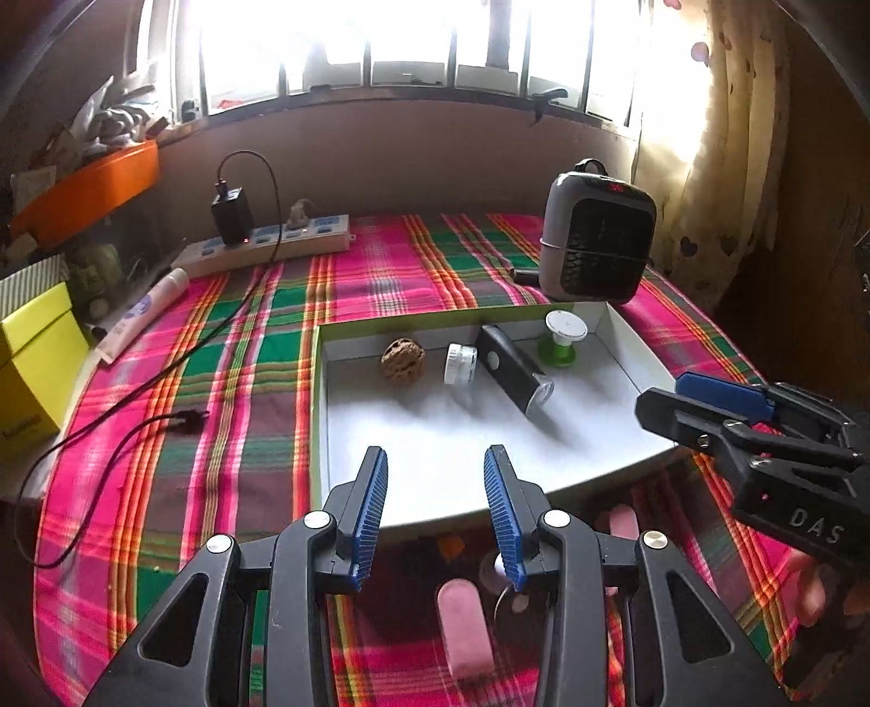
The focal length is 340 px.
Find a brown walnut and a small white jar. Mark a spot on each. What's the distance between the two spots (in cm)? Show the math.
Brown walnut: pixel (403, 361), depth ~ 21.5 cm
Small white jar: pixel (460, 364), depth ~ 21.7 cm
Offset across the image ~ 3.7 cm
Depth offset = 21.7 - 21.5 = 0.2 cm
Distance = sqrt(offset across the image**2 + depth offset**2) = sqrt(3.7**2 + 0.2**2) = 3.7 cm
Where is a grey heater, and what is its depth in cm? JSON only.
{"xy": [598, 240], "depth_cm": 26.6}
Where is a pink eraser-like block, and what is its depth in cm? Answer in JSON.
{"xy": [466, 628], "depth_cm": 10.7}
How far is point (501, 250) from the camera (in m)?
0.41
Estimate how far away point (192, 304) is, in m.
0.30
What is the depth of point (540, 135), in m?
0.49
